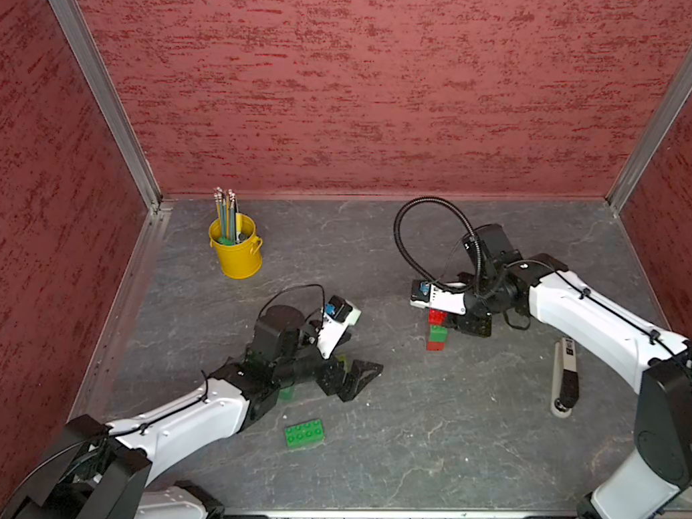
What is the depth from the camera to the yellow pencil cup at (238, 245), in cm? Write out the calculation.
Real size ≈ 14.7 cm
Opposite edges: (224, 215), (251, 275)
Apparent size = √((251 - 224)² + (275 - 215)²) = 66 px
Focal length ≈ 480 px
Distance = focal length · real size / apparent size = 480 · 14.7 / 66 = 106.9 cm
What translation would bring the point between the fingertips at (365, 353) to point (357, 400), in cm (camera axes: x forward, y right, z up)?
6.3, -1.5, -10.3
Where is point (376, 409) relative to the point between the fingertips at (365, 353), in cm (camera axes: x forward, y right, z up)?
5.3, 2.0, -11.6
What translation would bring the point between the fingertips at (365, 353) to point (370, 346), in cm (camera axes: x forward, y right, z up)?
13.4, 1.1, -1.7
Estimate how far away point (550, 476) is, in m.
0.825
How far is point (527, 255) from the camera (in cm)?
113.0
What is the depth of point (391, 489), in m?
0.808
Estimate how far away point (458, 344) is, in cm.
98.0
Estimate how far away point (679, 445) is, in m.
0.461
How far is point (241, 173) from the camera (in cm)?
120.8
